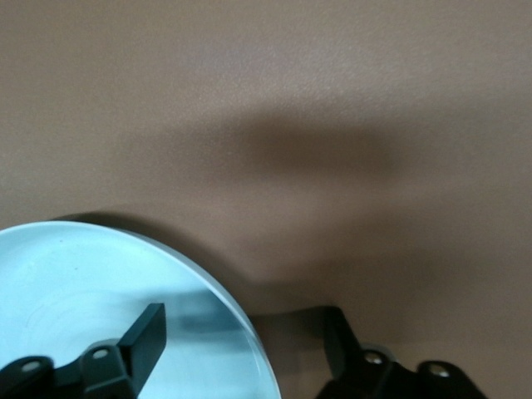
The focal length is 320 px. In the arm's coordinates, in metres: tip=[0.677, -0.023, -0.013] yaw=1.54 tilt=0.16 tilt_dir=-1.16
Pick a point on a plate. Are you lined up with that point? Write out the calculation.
Plate: at (78, 282)
Going straight down, the gripper lands at: (246, 317)
Error right in the picture ≈ -0.082 m
Error up in the picture ≈ 0.021 m
Picture right, in the arm's axes = (cos(yaw), sin(yaw)) = (cos(1.54), sin(1.54)) = (0.031, 1.000)
Picture up, in the arm's axes = (-sin(yaw), cos(yaw)) = (-1.000, 0.031)
Move = error right · picture right + error up · picture up = -0.082 · (0.031, 1.000) + 0.021 · (-1.000, 0.031) = (-0.024, -0.081) m
Target = tip + move = (0.677, -0.023) + (-0.024, -0.081) = (0.653, -0.104) m
Distance to move = √((-0.024)² + (-0.081)²) = 0.084 m
Lined up (within 0.02 m)? 0.084 ≥ 0.02, so no
